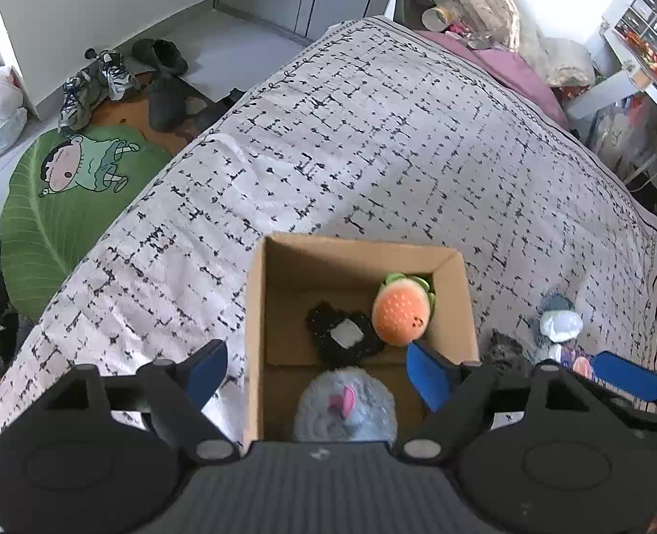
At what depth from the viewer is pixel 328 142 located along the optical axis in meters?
0.408

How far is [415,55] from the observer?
1.740 feet

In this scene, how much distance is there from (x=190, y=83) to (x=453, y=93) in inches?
36.73

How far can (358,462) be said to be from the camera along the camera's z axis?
0.057m

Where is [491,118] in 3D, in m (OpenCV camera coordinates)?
(0.269, -0.241, 0.502)

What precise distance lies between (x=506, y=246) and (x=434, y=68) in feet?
1.096

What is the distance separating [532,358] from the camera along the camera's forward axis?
342mm

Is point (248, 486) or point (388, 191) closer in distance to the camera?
point (248, 486)

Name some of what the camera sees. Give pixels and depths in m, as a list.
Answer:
- green leaf rug (65, 209): 0.767 m
- orange burger plush (401, 315): 0.296 m
- open cardboard box (256, 305): 0.231 m

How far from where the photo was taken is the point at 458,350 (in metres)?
0.257

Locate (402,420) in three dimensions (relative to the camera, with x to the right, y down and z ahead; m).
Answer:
(0.067, 0.139, 0.296)

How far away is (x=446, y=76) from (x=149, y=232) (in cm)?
51.1

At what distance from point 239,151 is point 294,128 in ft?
0.263

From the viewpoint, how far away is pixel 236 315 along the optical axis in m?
0.313

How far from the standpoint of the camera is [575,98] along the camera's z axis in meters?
0.647

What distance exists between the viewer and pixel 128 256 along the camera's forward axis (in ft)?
0.977

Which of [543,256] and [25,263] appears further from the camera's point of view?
[25,263]
